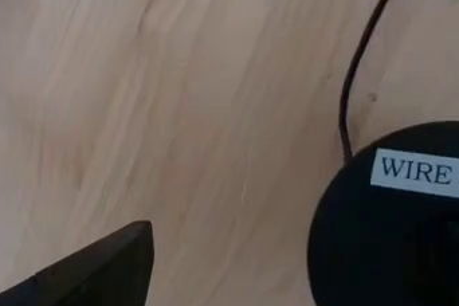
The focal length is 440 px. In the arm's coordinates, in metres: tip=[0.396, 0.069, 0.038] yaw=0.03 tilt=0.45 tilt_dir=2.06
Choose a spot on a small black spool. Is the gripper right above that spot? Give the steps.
Small black spool: at (376, 262)
Where the gripper would land: (308, 229)
Error right in the image ~ 0.020 m
Error up in the image ~ -0.005 m
Image right, in the arm's axes = (cos(yaw), sin(yaw)) = (cos(0.03), sin(0.03)) = (1.000, 0.030)
Image up, in the arm's axes = (-sin(yaw), cos(yaw)) = (-0.030, 1.000)
Move = error right * image right + error up * image up = 0.020 * (1.000, 0.030) + (-0.005) * (-0.030, 1.000) = (0.020, -0.004) m
Target = tip + move = (0.396, 0.069) + (0.020, -0.004) = (0.416, 0.065) m
Distance to move = sqrt(0.020**2 + (-0.004)**2) = 0.02040 m
Lined up (within 0.02 m)? 0.02040 >= 0.02, so no
